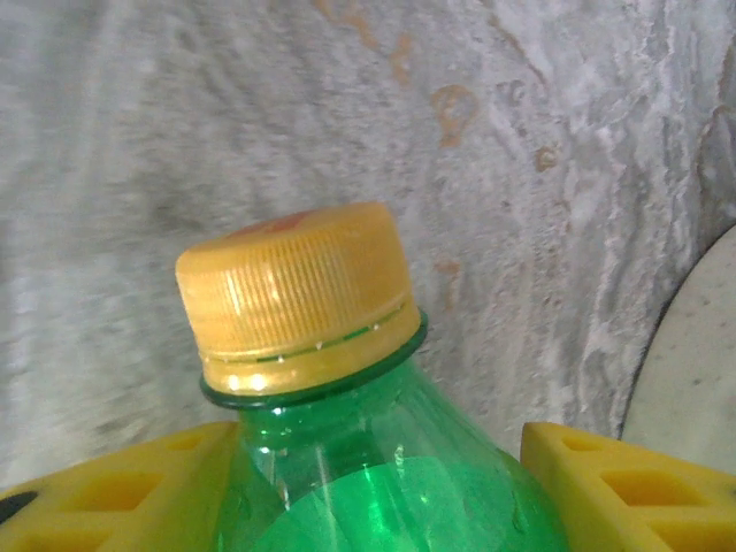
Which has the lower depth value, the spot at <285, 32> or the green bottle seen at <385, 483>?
green bottle seen at <385, 483>
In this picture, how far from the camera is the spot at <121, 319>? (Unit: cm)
8.4
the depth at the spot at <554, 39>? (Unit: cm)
12.7
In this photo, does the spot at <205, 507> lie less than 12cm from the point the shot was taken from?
Yes
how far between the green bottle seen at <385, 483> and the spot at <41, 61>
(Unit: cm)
8.9
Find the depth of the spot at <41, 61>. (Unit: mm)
76
